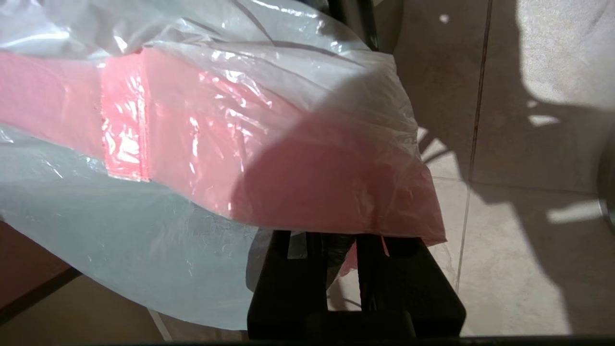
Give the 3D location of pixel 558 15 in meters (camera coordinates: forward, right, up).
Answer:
(0.223, 0.186, 0.118)

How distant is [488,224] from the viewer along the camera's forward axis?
31.9 centimetres

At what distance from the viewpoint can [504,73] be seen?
0.834 feet

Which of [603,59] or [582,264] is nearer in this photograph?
[603,59]

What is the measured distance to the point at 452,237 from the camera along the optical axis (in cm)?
34.6

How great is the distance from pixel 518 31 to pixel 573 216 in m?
0.174

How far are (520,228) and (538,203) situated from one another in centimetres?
3.2

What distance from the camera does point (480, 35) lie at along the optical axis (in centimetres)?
25.0

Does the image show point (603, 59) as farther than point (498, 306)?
No

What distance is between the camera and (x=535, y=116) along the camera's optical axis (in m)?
0.257

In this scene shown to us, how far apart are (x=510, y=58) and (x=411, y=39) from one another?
82 mm

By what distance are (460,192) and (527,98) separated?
10.8cm

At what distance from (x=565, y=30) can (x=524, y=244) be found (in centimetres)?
20.1

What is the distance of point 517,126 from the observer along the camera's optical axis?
26.6 cm

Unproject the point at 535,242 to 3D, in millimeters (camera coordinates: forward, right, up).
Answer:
(303, 230, -67)

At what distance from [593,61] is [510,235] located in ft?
0.560

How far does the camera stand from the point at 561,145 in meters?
0.257

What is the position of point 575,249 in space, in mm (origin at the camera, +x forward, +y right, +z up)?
(288, 257, -70)

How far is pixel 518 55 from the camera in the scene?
244mm

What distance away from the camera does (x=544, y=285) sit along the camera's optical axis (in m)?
0.319

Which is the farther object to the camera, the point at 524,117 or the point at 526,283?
the point at 526,283
